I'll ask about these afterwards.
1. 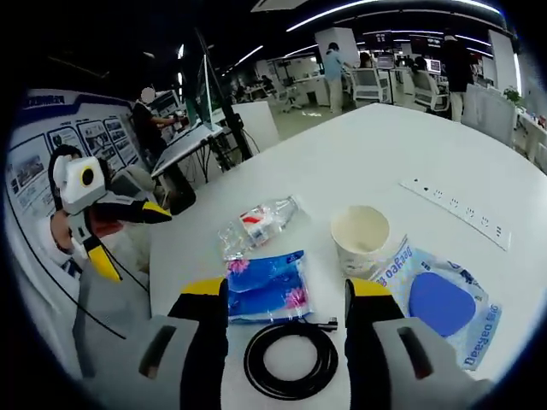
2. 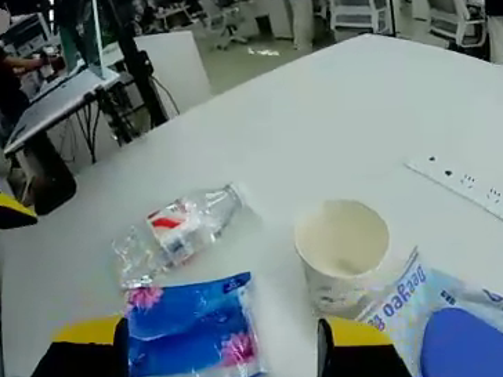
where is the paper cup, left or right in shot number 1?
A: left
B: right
B
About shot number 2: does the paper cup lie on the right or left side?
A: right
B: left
A
